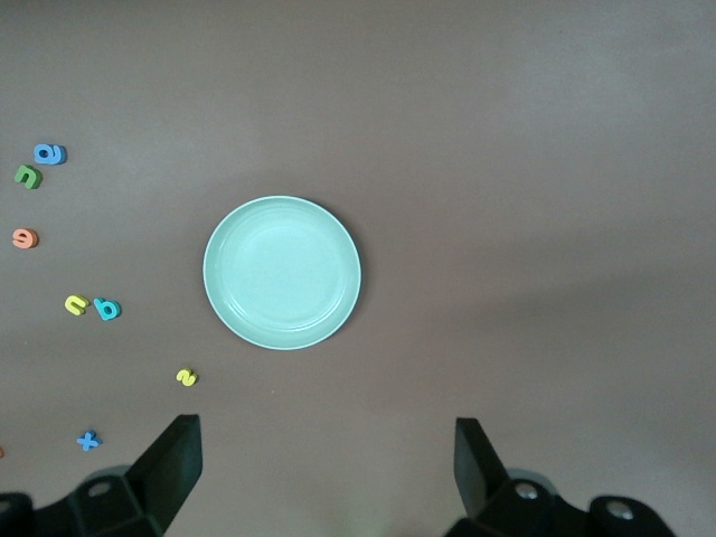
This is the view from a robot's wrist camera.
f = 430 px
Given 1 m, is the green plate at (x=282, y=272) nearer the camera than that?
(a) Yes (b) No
(a) Yes
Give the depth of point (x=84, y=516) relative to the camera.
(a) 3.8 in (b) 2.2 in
(a) 3.8 in
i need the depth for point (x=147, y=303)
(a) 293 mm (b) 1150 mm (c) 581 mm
(c) 581 mm
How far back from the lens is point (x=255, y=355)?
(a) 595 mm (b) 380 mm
(a) 595 mm
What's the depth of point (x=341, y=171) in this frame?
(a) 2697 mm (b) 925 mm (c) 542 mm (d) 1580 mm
(c) 542 mm
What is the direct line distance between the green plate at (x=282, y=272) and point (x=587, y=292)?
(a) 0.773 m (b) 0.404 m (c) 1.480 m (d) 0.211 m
(b) 0.404 m
